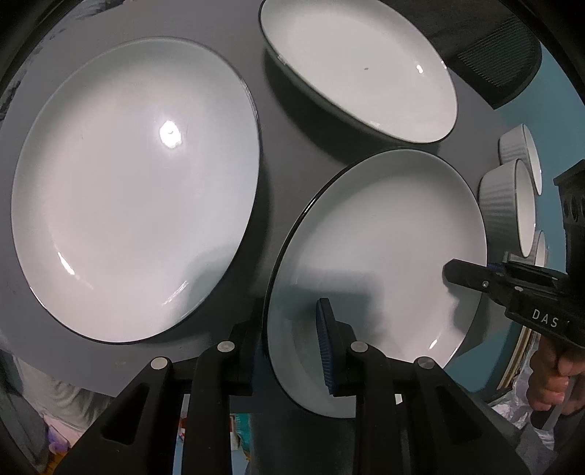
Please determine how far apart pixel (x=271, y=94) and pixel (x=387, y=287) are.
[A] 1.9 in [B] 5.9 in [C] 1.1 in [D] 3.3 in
B
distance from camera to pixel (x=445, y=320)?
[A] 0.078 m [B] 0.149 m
B
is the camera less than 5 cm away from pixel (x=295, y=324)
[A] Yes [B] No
B
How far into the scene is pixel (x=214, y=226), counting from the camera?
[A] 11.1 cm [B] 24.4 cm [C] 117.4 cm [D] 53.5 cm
A
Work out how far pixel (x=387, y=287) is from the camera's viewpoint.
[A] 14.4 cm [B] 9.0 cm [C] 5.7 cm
A
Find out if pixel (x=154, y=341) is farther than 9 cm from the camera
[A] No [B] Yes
B
